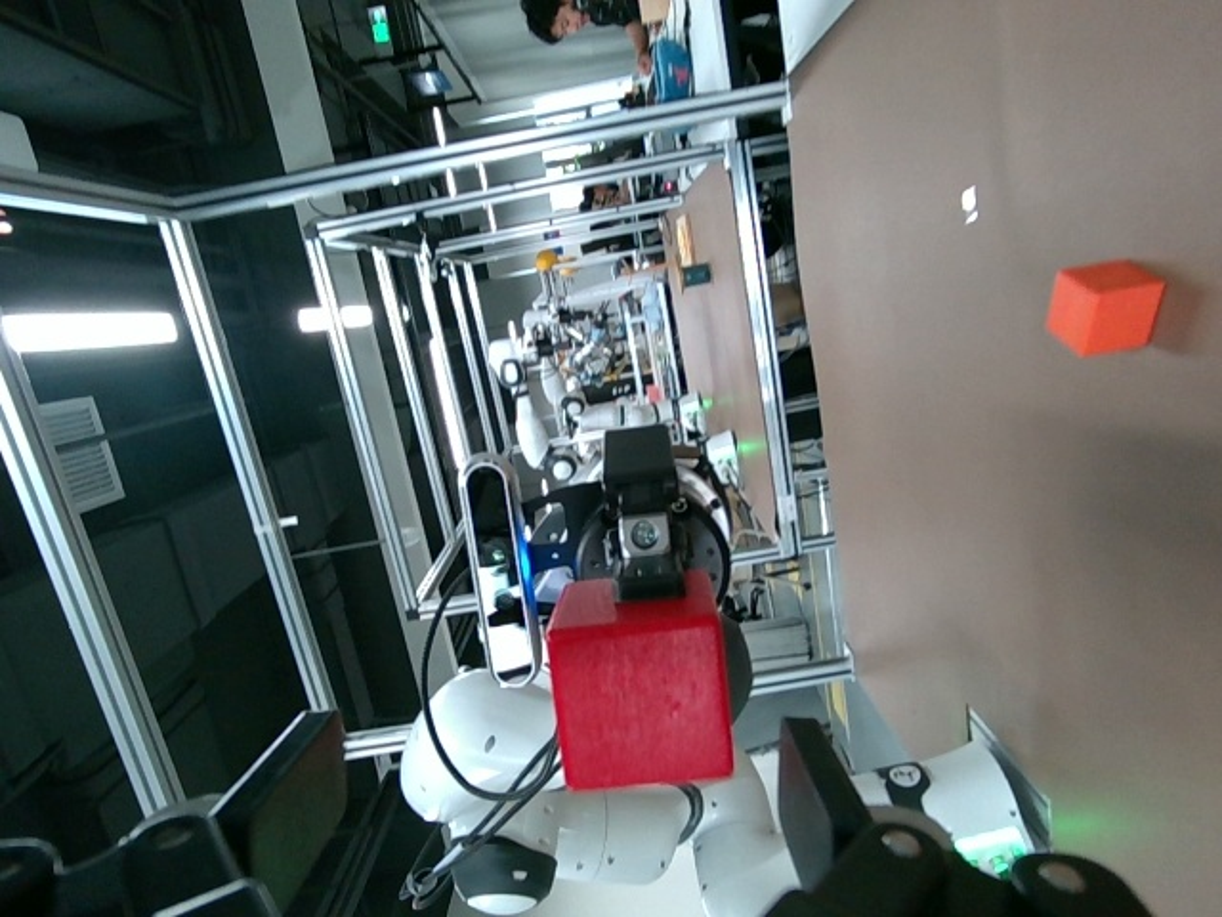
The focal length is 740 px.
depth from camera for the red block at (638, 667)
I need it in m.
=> 0.221
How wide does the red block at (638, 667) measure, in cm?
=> 5.1
